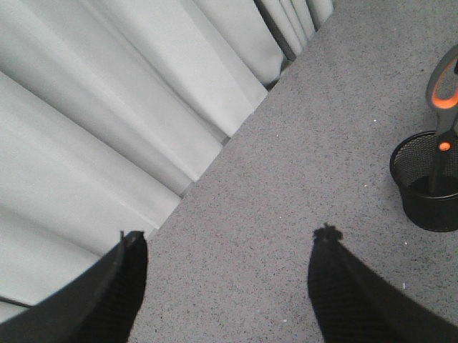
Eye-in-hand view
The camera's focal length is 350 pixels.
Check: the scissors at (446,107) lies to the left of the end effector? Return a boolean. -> False
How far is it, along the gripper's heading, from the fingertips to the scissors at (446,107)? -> About 234 millimetres, forward only.
